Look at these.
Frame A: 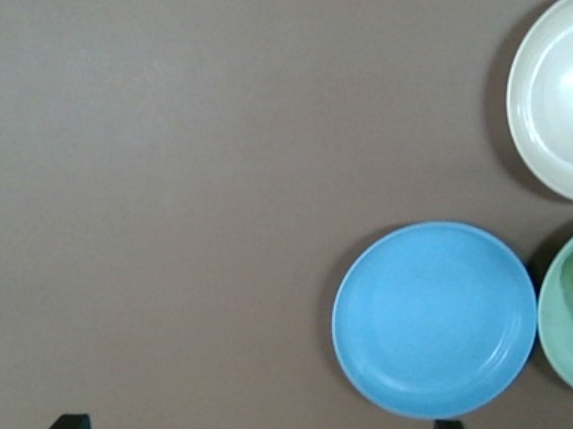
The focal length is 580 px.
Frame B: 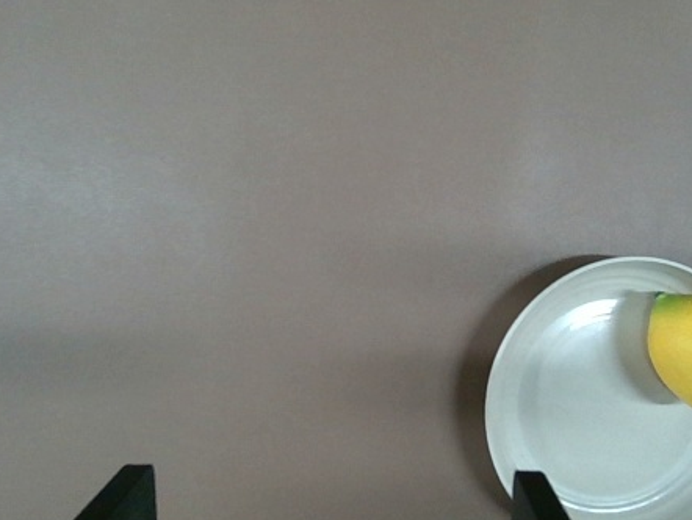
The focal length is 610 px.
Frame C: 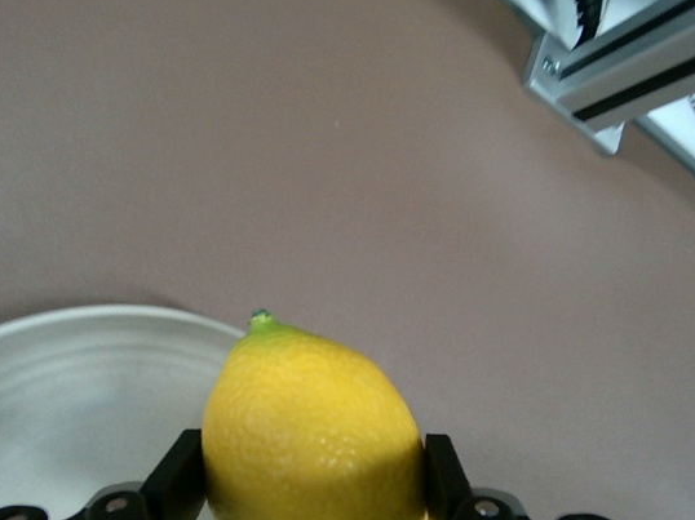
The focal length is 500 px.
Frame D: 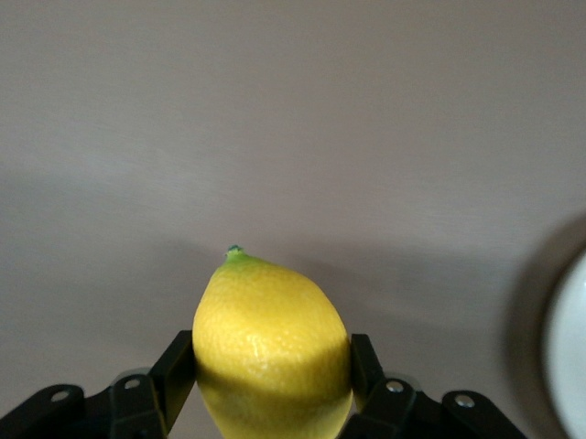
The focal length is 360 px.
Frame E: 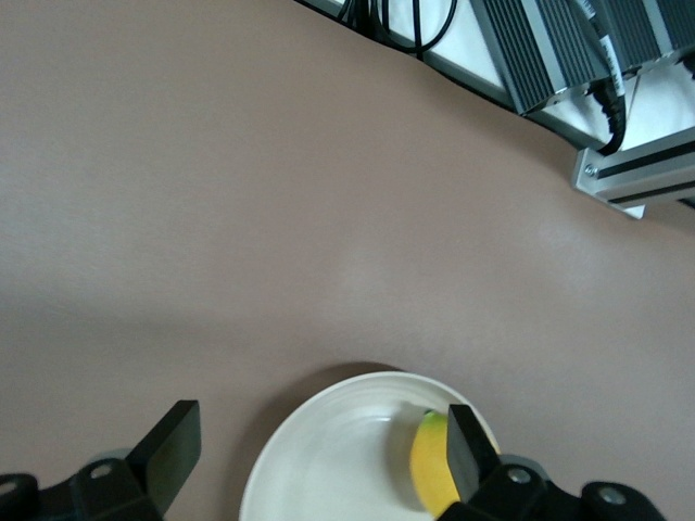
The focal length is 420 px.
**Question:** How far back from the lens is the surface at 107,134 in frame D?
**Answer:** 233mm

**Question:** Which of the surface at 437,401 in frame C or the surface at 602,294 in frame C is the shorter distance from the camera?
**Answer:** The surface at 437,401 in frame C

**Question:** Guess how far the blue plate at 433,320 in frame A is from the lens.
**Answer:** 570mm

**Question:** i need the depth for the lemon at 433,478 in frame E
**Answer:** 282mm

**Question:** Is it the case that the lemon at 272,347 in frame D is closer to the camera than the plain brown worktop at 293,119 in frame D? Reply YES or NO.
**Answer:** YES

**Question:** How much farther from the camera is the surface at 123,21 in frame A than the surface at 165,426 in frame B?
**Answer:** 146mm

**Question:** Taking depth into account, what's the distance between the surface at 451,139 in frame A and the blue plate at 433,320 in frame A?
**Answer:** 178mm

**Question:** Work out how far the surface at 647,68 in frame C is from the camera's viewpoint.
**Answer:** 257mm

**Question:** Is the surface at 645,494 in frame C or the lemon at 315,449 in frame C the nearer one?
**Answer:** The lemon at 315,449 in frame C

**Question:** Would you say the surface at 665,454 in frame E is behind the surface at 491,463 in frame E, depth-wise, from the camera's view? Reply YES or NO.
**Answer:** YES

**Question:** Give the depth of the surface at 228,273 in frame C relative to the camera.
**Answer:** 213mm

